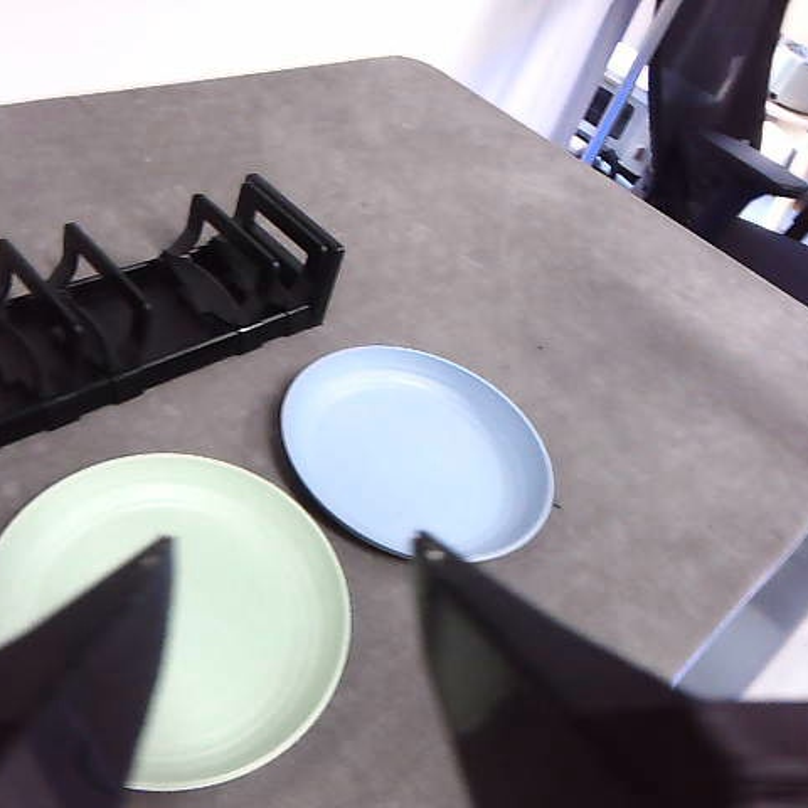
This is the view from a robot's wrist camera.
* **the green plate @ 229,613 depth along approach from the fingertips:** 25.7 cm
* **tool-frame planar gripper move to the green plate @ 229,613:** 3.7 cm left, then 19.6 cm down
